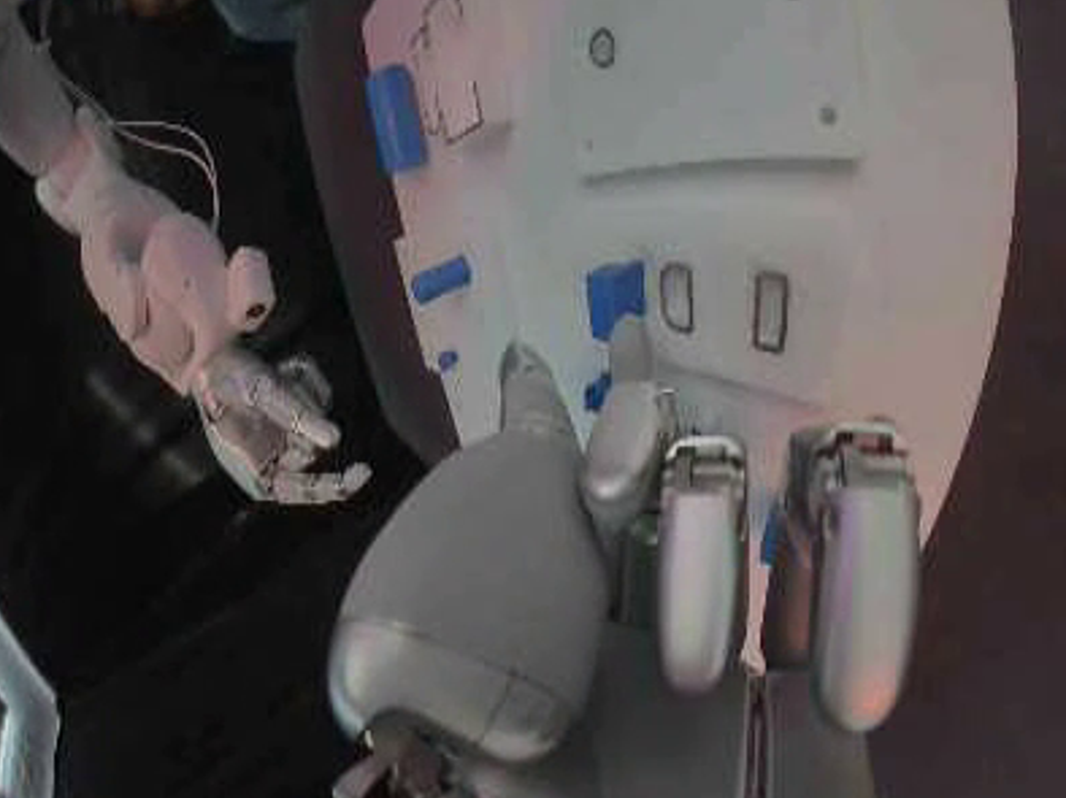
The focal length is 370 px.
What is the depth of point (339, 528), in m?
1.01
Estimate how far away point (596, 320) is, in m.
0.14
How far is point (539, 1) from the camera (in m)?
0.12
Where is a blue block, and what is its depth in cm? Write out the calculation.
Location: (393, 106)
Opposite edges: (386, 69), (406, 170)
Size in pixels = √((406 - 386)² + (170 - 69)²) = 103 px
Real size ≈ 5.9 cm
Distance = focal length · real size / size in pixels = 370 · 5.9 / 103 = 21.2 cm
